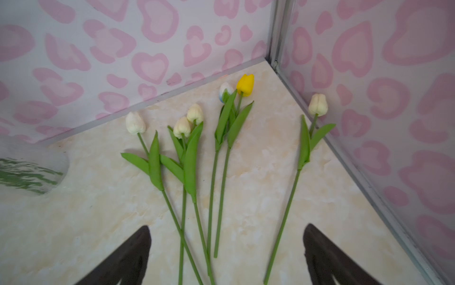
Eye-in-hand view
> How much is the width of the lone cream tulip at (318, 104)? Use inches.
1.3
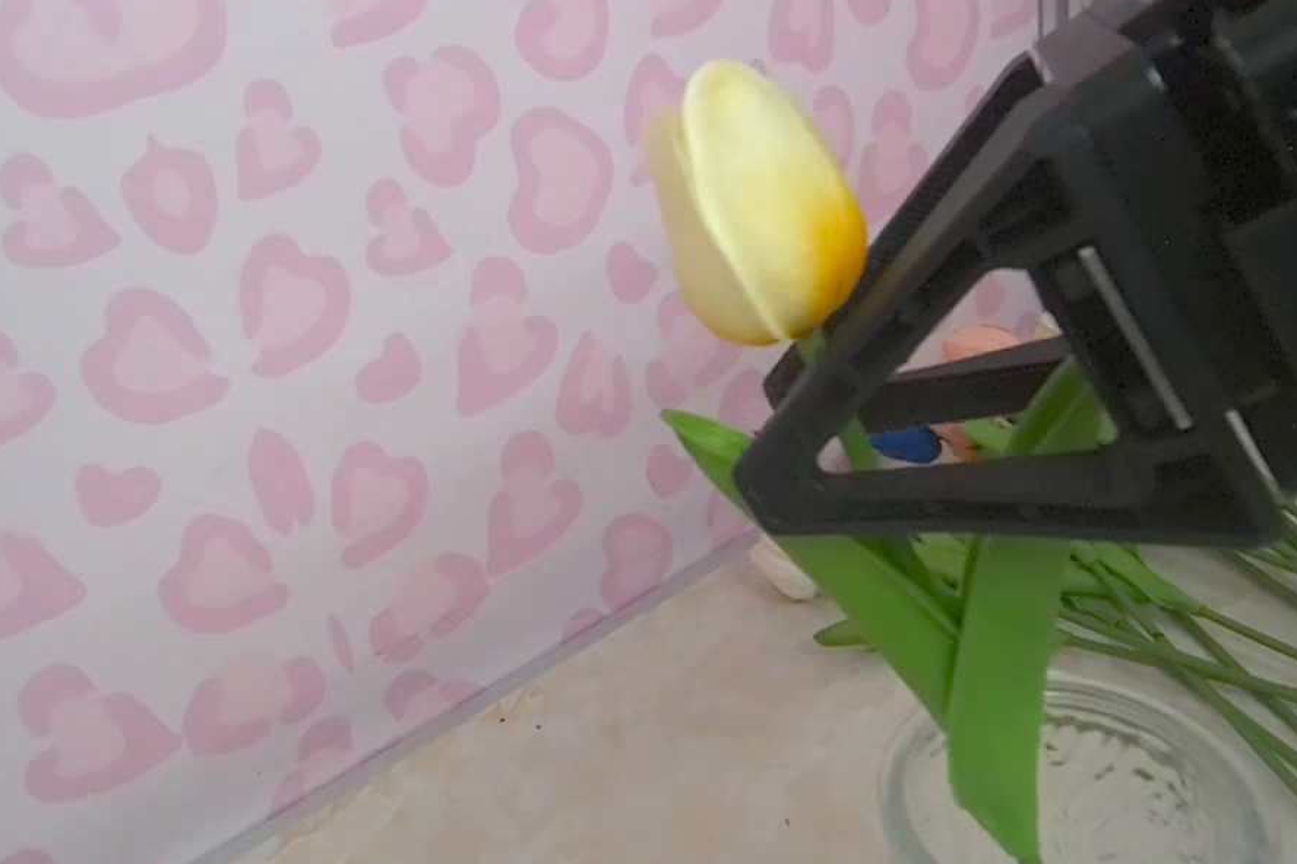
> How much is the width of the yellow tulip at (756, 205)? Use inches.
1.2
